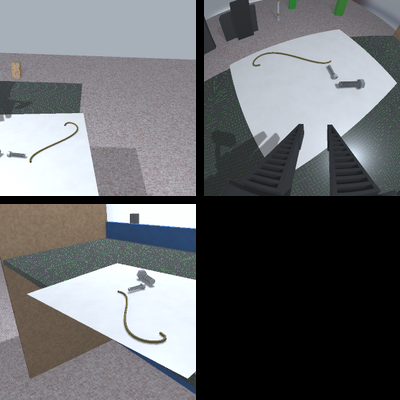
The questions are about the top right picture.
Figure out whether the spot at pixel (256, 68) or the spot at pixel (255, 121) is nearer the camera.
a: the spot at pixel (256, 68)
b: the spot at pixel (255, 121)
b
hey which is further back, the spot at pixel (298, 99) or the spot at pixel (327, 24)
a: the spot at pixel (327, 24)
b: the spot at pixel (298, 99)
a
Is the bolt seen at (352, 84) less than 30 inches away from where the picture was taken?
a: Yes
b: No
a
Say which is more distant from the camera: the spot at pixel (230, 110) or the spot at pixel (235, 147).
a: the spot at pixel (235, 147)
b: the spot at pixel (230, 110)
b
